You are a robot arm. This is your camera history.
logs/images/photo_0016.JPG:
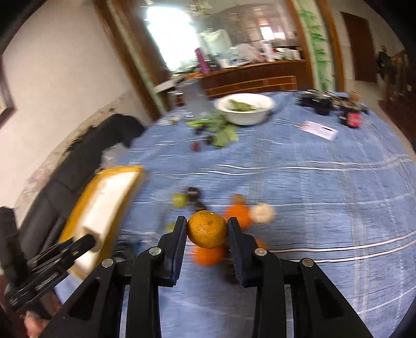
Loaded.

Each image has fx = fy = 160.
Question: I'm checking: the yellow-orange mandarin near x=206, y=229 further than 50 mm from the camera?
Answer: yes

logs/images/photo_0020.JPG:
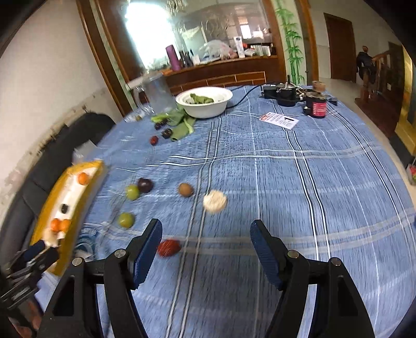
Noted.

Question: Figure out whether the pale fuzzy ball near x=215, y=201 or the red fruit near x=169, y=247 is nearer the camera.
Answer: the red fruit

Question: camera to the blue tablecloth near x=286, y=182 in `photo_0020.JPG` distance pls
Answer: ~206 mm

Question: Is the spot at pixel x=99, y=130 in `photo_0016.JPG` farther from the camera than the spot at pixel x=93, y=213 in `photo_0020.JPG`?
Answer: yes

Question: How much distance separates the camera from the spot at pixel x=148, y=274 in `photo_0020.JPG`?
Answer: ~162 mm

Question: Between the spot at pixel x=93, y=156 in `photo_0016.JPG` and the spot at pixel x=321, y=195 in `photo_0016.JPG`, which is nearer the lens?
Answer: the spot at pixel x=321, y=195 in `photo_0016.JPG`

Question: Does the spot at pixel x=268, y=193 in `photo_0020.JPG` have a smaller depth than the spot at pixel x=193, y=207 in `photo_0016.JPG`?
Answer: yes

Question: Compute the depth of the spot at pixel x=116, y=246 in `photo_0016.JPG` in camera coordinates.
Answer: ~256 mm

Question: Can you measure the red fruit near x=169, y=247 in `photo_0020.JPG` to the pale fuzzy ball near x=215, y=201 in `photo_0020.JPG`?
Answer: ~82 mm

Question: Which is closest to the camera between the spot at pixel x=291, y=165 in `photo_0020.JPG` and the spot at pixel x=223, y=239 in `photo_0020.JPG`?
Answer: the spot at pixel x=223, y=239 in `photo_0020.JPG`

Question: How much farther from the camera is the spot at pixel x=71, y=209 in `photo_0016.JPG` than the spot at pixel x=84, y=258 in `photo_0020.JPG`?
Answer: 581 mm

